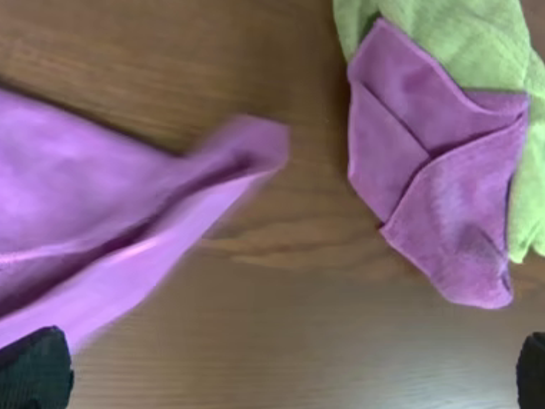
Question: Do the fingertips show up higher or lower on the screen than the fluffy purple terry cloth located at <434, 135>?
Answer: Lower

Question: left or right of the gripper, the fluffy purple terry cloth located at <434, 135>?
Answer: Right

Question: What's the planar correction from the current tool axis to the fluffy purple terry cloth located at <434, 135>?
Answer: Right by 0.119 m / down by 0.041 m

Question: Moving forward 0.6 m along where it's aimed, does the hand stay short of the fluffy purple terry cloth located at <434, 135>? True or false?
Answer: False

